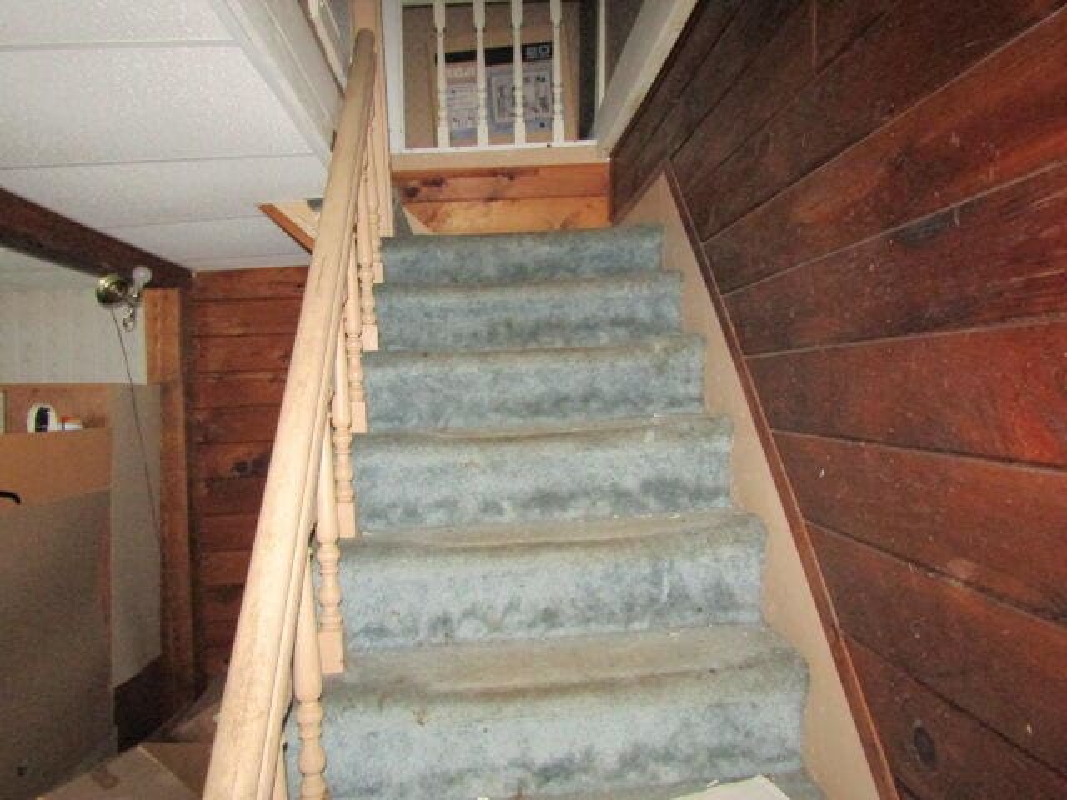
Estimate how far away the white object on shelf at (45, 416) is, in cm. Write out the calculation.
Edges: (26, 422), (64, 422)
Actual size ≈ 14.1 cm
Apparent size = 64 - 26 = 38 px
Focal length ≈ 560 px
Distance = focal length × actual size / apparent size = 560 × 14.1 / 38 = 207.8 cm
